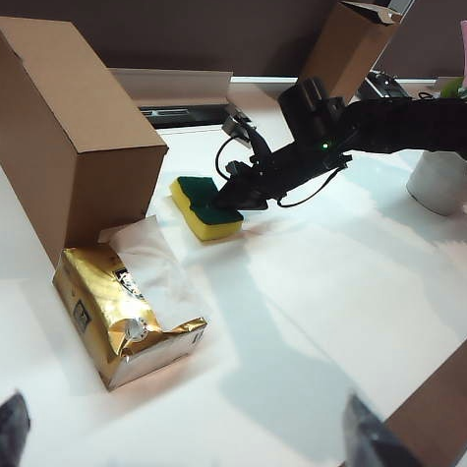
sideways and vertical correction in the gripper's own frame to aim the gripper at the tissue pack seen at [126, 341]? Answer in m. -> Left by 0.084m; down by 0.200m.
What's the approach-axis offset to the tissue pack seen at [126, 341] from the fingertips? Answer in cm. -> About 23.7cm.
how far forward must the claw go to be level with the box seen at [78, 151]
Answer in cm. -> About 29.7cm.
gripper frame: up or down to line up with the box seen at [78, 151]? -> Down.
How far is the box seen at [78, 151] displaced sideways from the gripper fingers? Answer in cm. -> Left by 11.9cm.
